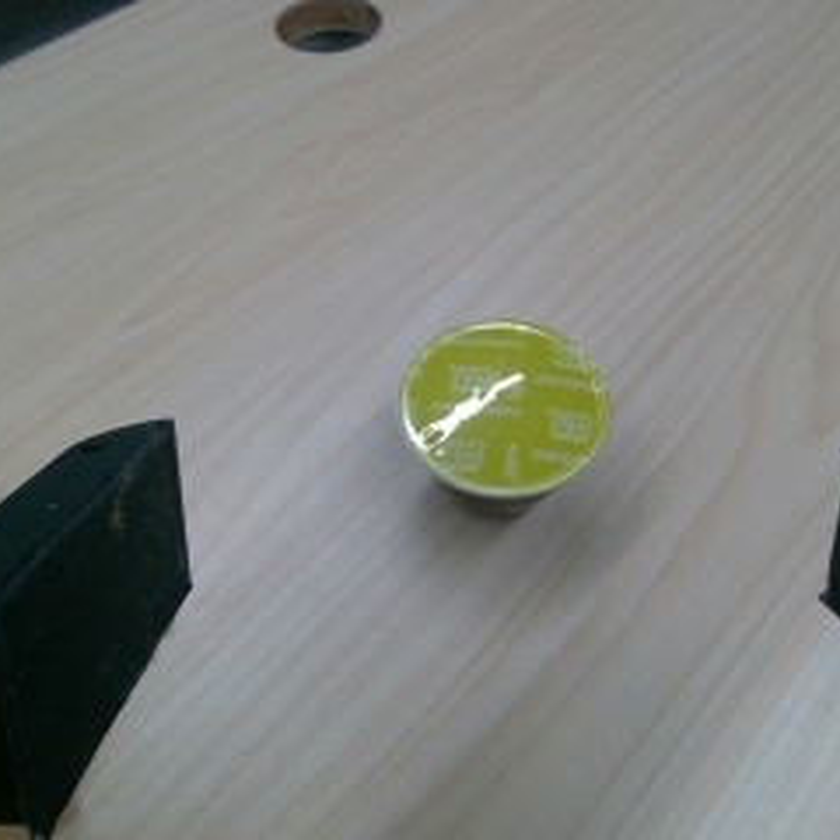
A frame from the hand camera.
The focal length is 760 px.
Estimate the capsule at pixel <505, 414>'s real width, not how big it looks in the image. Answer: 50mm
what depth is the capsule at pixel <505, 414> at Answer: 187mm
